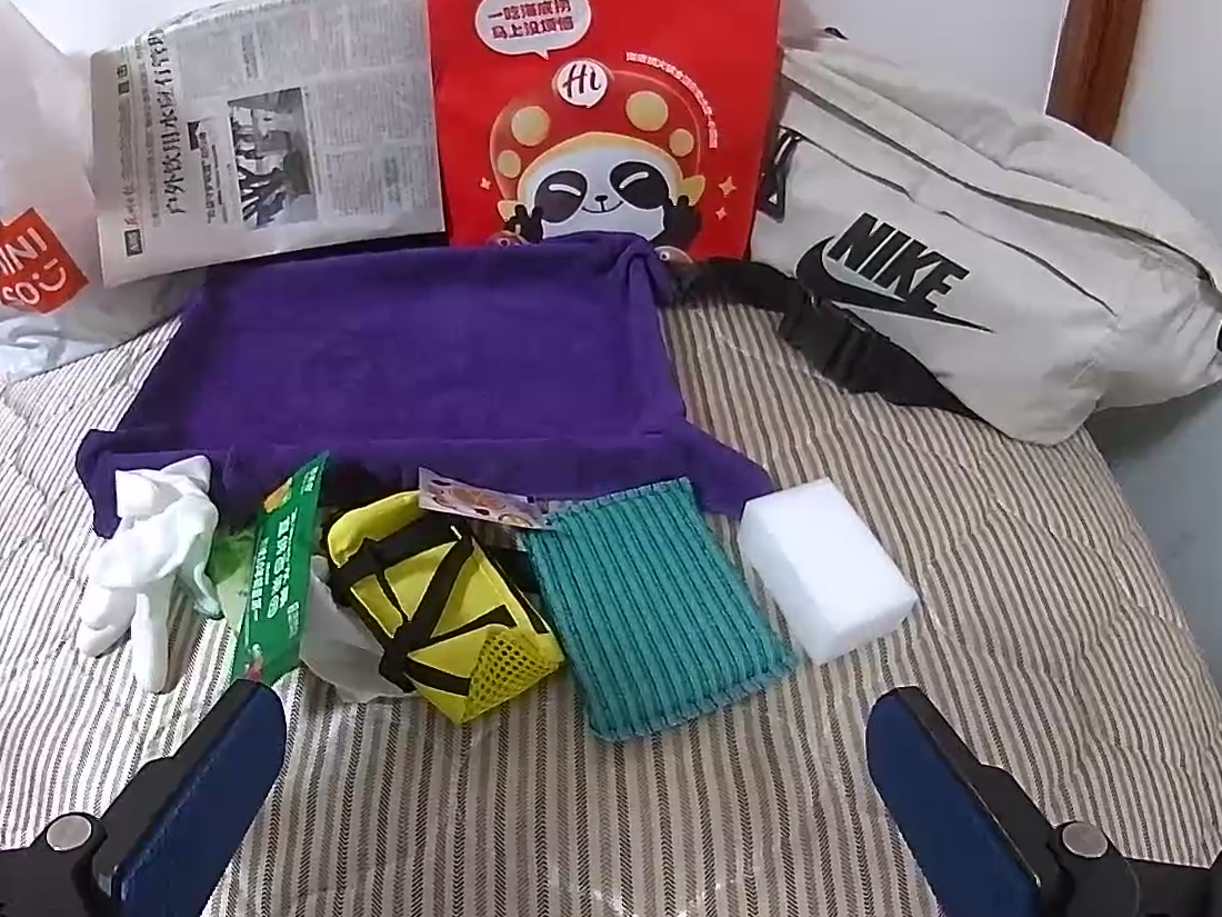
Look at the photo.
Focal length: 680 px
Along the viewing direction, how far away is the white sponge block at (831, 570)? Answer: 29.1cm
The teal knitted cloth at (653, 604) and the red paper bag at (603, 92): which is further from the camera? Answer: the red paper bag
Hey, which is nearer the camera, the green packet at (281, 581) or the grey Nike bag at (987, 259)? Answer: the green packet
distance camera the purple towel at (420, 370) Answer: 43.0cm
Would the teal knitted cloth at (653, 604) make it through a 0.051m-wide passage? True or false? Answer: false
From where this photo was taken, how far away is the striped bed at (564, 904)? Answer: 22.6cm
